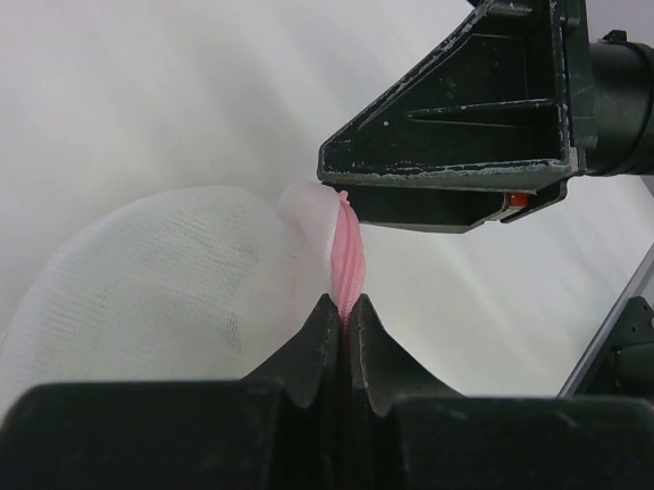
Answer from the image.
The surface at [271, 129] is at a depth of 35.0 cm.
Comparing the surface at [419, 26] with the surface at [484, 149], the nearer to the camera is the surface at [484, 149].
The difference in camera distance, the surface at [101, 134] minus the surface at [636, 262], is -22.4 cm.
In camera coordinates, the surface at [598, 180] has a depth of 52.9 cm.
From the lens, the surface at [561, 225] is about 47.6 cm away.
